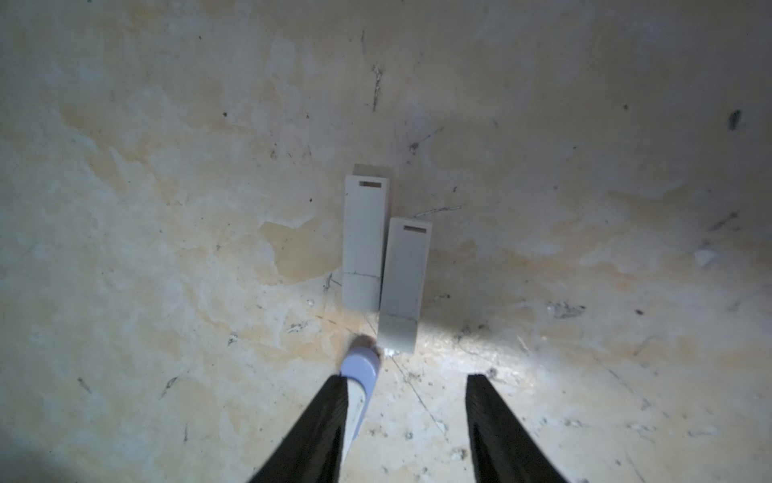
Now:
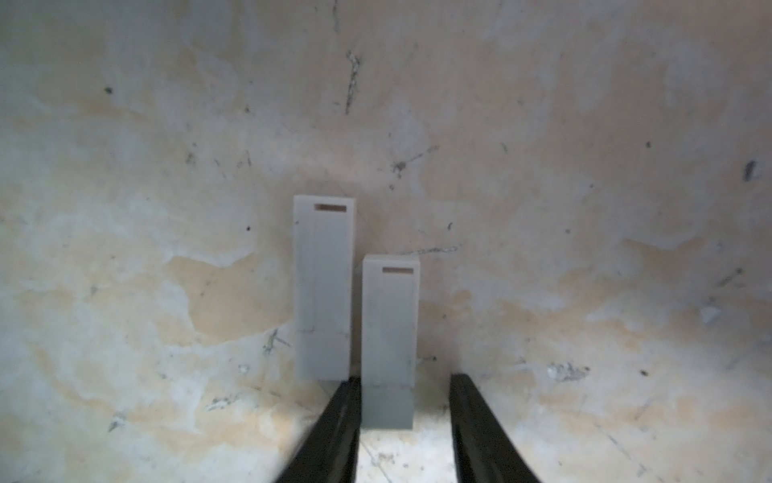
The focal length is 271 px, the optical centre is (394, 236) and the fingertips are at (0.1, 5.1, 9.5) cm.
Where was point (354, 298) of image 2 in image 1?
[384, 250]
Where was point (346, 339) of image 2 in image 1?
[378, 281]
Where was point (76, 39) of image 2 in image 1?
[207, 84]
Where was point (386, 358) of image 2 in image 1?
[401, 296]
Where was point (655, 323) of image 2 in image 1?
[647, 266]
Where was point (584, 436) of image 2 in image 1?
[585, 368]
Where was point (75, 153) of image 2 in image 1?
[207, 157]
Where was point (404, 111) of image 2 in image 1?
[415, 104]
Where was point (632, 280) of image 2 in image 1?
[620, 227]
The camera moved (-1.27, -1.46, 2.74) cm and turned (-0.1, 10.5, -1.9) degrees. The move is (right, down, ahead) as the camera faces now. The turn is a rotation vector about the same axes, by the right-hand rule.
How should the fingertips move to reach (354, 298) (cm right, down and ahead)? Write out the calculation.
Same point in image 1: (384, 250)
Lens distortion: small
With the camera's turn undone = (384, 250) rotated by (0.1, -10.5, 1.9) degrees = (333, 249)
Disparity in y = 249 - 298 = -49 px
Pixels from centre = 249 - 236 = 13 px
Depth = (focal length * move down - pixels from centre * move ahead) / disparity = (271 * (-1.46) - 13 * 2.74) / (-49) = (-395.66 - 35.62) / (-49) = -431.28 / (-49) = 8.8 cm
Right of the camera = (x - centre x) * depth / focal length = (354 - 394) * 8.8 / 271 = -1.3 cm
Down from the camera = (y - centre y) * depth / focal length = (298 - 236) * 8.8 / 271 = 2.0 cm
From the fingertips = (right, down, depth) - fingertips = (-1.3, 2.0, 8.8) - (0.1, 5.1, 9.5) = (-1.4, -3.1, -0.7) cm
Between the fingers? no
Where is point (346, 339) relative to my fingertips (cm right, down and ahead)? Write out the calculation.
Same point in image 1: (378, 281)
Lens distortion: small
With the camera's turn undone = (378, 281) rotated by (0.1, -10.5, 1.9) degrees = (326, 280)
Disparity in y = 280 - 339 = -59 px
Pixels from centre = 280 - 236 = 44 px
Depth = (focal length * move down - pixels from centre * move ahead) / disparity = (271 * (-1.46) - 44 * 2.74) / (-59) = (-395.66 - 120.56) / (-59) = -516.22 / (-59) = 8.7 cm
Right of the camera ~ -1.6 cm
Down from the camera ~ 3.1 cm
From the fingertips = (right, down, depth) - fingertips = (-1.6, 3.1, 8.7) - (0.1, 5.1, 9.5) = (-1.7, -2.0, -0.8) cm
Between the fingers? no
